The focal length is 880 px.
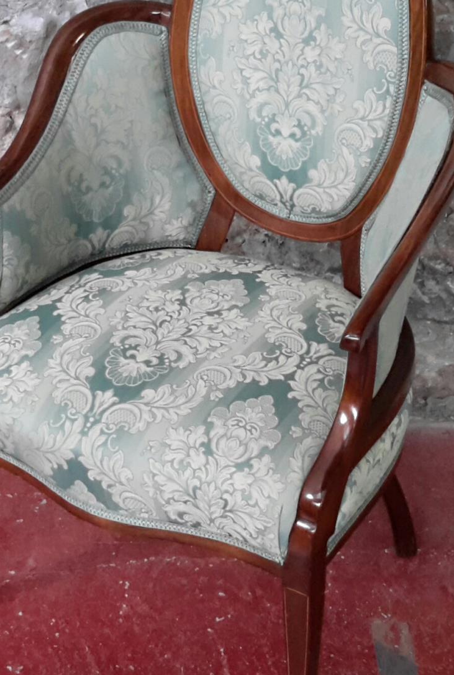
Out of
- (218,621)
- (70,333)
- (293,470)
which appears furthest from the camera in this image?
(218,621)

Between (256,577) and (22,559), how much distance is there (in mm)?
419

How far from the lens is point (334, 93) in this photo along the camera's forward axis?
1.31 metres

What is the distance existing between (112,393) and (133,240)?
40cm

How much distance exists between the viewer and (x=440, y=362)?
182cm

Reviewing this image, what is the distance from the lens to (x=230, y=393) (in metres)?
1.12

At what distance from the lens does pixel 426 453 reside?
1.81 metres

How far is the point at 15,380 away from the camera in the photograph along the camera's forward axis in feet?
3.85

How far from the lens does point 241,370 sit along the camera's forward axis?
1152 mm

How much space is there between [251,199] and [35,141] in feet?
1.19

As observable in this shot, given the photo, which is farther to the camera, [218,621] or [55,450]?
[218,621]

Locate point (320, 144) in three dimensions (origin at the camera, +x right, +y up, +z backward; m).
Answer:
(0.14, 0.30, -1.34)

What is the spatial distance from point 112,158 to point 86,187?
0.21 ft

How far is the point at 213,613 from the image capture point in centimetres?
147

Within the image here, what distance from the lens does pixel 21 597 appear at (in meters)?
1.50

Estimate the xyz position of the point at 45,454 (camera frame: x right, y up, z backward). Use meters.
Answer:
(-0.24, -0.15, -1.15)

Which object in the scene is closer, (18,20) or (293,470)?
(293,470)

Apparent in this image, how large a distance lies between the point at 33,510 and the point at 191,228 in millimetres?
630

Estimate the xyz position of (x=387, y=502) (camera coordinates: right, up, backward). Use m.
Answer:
(0.28, -0.28, -1.52)

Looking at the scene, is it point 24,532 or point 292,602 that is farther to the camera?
point 24,532

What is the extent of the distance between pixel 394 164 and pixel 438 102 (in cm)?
13

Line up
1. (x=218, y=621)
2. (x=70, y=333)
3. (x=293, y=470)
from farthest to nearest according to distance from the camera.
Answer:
1. (x=218, y=621)
2. (x=70, y=333)
3. (x=293, y=470)

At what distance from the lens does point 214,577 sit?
1.54 metres
